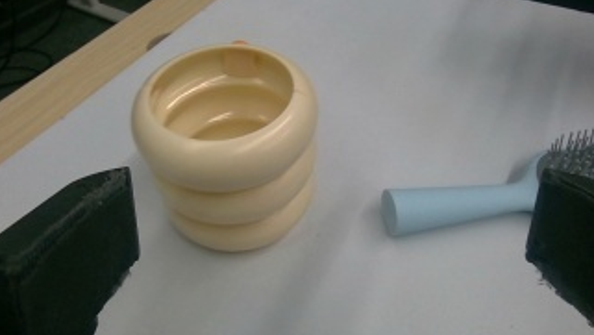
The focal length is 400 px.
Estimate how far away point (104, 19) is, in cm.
169.1
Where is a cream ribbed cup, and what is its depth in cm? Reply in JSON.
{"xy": [222, 145], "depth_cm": 19.3}
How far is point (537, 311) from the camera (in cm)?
24.0
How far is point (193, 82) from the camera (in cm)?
25.3
